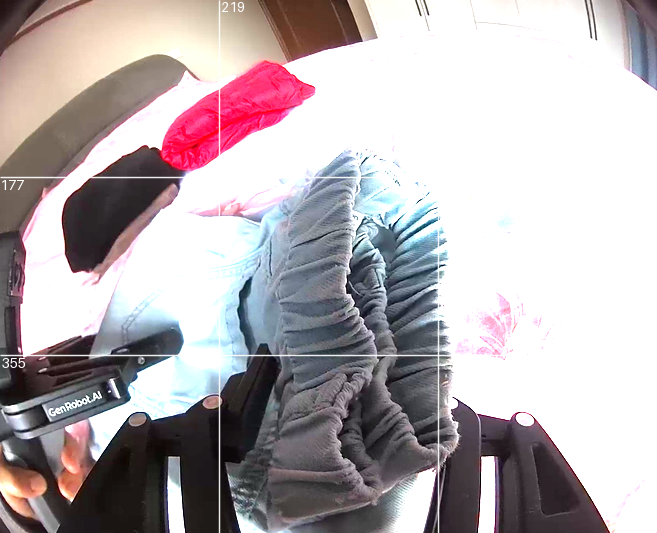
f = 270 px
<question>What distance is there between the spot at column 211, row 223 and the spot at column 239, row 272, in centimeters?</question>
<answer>About 4.9 cm</answer>
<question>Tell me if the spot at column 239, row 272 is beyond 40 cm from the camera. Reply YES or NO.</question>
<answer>NO</answer>
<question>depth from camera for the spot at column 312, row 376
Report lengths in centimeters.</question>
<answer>About 7.9 cm</answer>
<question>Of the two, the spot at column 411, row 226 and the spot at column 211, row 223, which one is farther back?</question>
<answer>The spot at column 211, row 223</answer>
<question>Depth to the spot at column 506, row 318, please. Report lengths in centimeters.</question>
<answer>About 10.3 cm</answer>
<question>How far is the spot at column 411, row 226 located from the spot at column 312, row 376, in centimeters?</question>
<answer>About 6.7 cm</answer>
